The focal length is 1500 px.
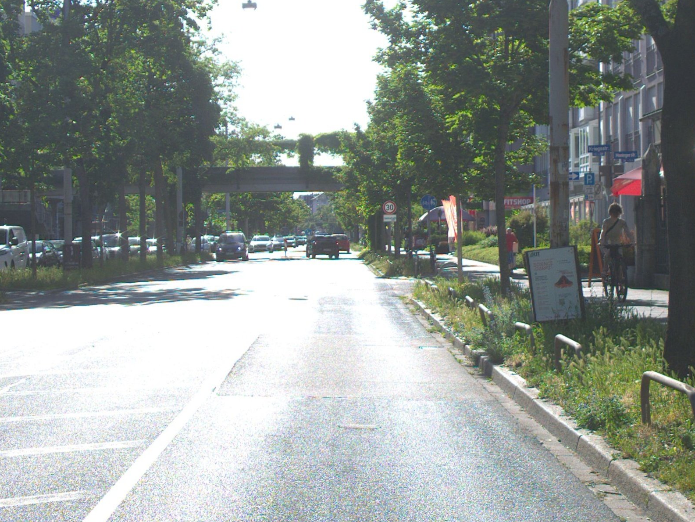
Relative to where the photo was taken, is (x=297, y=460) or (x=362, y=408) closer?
(x=297, y=460)

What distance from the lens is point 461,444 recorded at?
38.1 ft

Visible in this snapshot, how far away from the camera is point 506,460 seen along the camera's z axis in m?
10.7

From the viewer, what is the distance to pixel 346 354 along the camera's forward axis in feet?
65.5

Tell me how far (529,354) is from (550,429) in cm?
443

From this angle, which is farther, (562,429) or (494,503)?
(562,429)

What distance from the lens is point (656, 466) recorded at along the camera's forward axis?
30.8 ft

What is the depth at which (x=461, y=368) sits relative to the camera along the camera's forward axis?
60.5 feet

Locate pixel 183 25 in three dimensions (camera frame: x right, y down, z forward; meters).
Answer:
(-5.85, -8.30, 53.46)

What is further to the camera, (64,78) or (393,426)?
(64,78)

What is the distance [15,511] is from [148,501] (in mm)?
818

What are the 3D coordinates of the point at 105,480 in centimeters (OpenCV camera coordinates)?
(-153, 137, 947)

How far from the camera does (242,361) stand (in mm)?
18636

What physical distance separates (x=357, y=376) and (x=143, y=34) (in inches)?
1490

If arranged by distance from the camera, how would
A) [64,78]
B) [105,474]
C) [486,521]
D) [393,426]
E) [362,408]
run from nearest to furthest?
[486,521], [105,474], [393,426], [362,408], [64,78]

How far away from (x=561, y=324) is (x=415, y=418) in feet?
17.0

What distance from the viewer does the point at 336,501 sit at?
890 cm

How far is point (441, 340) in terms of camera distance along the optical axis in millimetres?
23211

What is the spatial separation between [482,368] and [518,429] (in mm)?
6089

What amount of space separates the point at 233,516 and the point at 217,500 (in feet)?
1.67

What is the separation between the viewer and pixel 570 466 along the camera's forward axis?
1039 centimetres

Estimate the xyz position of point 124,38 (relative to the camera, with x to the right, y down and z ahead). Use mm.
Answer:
(-7878, -7805, 53095)

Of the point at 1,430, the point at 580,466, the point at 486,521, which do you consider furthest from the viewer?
the point at 1,430
